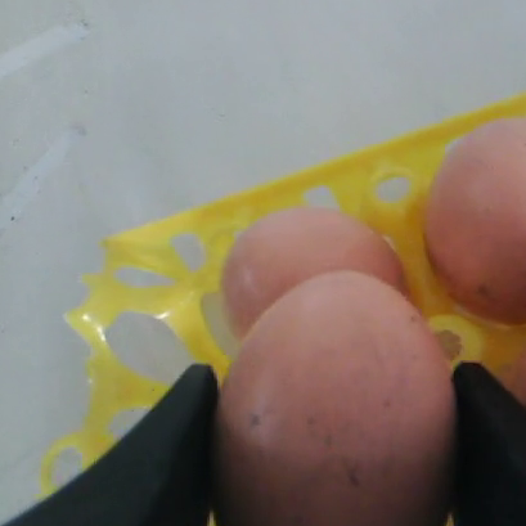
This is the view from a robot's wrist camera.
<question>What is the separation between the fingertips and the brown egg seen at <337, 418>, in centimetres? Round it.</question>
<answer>3 cm</answer>
